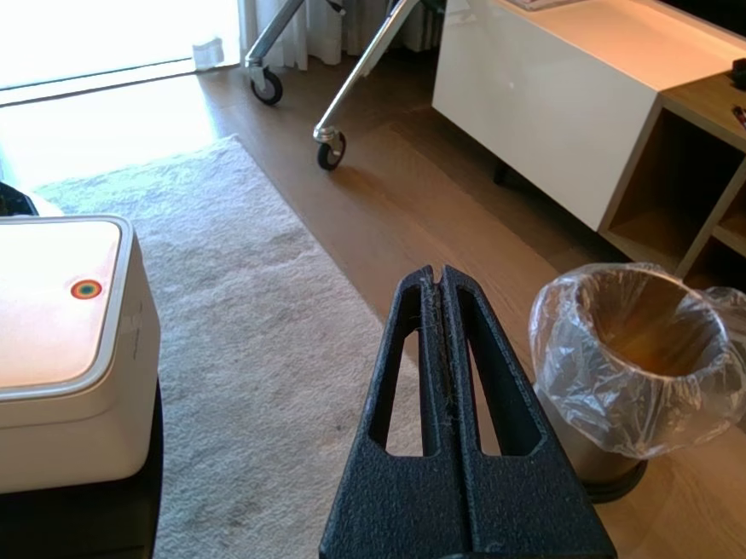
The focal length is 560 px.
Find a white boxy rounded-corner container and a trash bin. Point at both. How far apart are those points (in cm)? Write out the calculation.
White boxy rounded-corner container: at (3, 331), depth ≈ 30.4 cm
Trash bin: at (651, 348), depth ≈ 81.2 cm
Difference in the image plane ≈ 59.3 cm
Depth difference = 81.2 - 30.4 = 50.8 cm
Total distance = √(difference in the image plane² + depth difference²) = √(59.3² + 50.8²) = 78.1 cm
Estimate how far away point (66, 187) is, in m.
1.336
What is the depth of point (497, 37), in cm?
121.3
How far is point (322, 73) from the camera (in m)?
1.856
